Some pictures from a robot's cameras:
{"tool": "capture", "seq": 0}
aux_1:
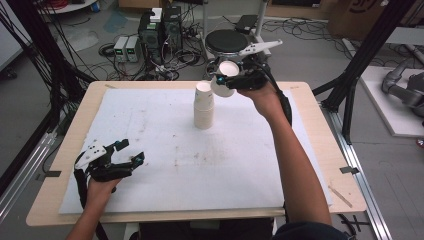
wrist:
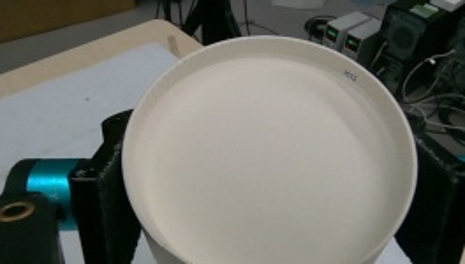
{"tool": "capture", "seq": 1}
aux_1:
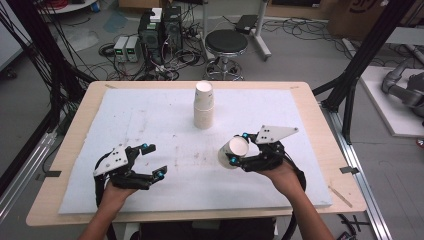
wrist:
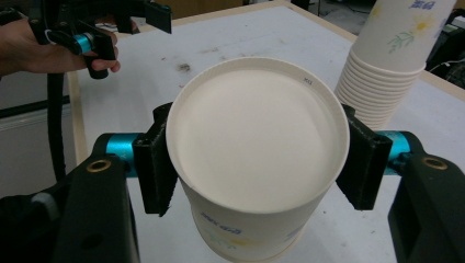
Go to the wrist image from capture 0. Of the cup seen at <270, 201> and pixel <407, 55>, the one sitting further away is pixel <407, 55>.
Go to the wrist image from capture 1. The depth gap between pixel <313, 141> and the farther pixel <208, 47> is 14.9in.
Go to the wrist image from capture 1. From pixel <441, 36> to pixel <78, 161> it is 63.1in.
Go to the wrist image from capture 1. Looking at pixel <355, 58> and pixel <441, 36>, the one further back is pixel <441, 36>.
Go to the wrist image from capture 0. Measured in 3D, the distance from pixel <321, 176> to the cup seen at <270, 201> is 0.5in.
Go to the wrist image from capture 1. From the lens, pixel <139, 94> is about 14.2in away.
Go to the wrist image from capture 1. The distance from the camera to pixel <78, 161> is 10.8in.
